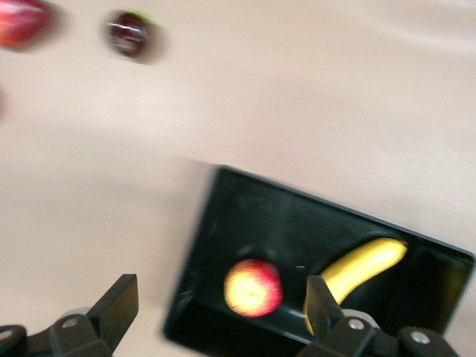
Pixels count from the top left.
<question>How much lateral travel brings the tool tip in line with the apple located at column 253, row 290?</question>
<answer>28 mm to the right</answer>
<question>how far do I still have to push forward to be even with the banana located at column 379, row 254</question>
<answer>231 mm</answer>
<question>What's the remaining forward stroke to the apple located at column 253, row 290?</question>
<answer>217 mm</answer>
<question>How far left/right must the TCP travel to sit in line with the banana located at column 379, row 254?</question>
<answer>204 mm to the right</answer>
